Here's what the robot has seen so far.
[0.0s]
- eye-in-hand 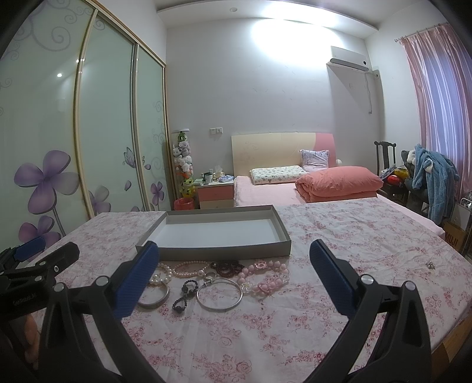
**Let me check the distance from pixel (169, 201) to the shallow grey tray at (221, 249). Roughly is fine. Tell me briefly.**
Straight line: 7 ft.

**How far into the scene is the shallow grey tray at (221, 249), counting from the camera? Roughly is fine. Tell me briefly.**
Looks like 1 ft.

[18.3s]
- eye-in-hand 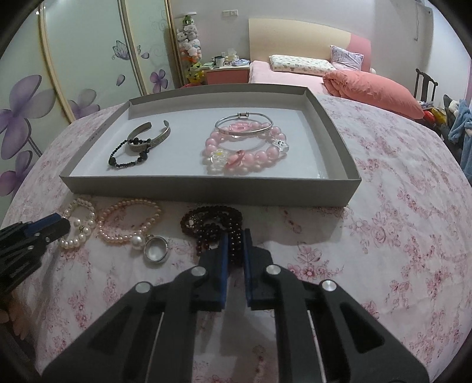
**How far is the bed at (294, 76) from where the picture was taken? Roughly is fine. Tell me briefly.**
4 ft, roughly.

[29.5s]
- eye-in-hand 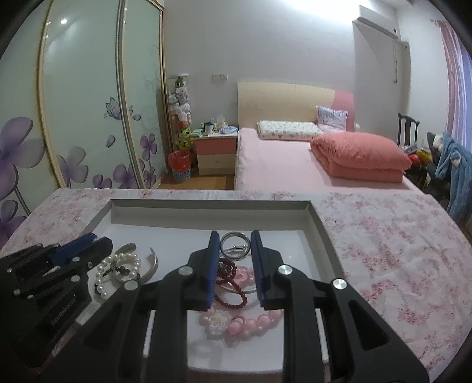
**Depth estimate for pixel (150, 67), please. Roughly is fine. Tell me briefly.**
Estimated at 5 ft.

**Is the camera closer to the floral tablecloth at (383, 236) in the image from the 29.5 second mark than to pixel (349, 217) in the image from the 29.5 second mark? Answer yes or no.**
Yes

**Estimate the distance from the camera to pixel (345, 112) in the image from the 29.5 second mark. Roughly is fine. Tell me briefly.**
Roughly 6 ft.

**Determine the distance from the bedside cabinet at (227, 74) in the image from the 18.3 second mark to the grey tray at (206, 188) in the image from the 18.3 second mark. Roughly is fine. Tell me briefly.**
Approximately 6 ft.

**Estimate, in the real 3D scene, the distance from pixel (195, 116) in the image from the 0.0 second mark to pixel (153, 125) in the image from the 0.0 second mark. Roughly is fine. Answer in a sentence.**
It comes to 2 ft.

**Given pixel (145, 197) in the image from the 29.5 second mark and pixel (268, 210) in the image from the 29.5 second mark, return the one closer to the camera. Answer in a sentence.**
It looks like pixel (268, 210) in the image from the 29.5 second mark is nearer.

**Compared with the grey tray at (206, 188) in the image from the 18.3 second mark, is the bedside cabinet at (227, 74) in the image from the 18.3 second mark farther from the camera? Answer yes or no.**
Yes

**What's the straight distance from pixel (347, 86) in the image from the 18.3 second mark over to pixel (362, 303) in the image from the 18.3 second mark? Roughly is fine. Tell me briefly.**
Roughly 4 ft in a straight line.

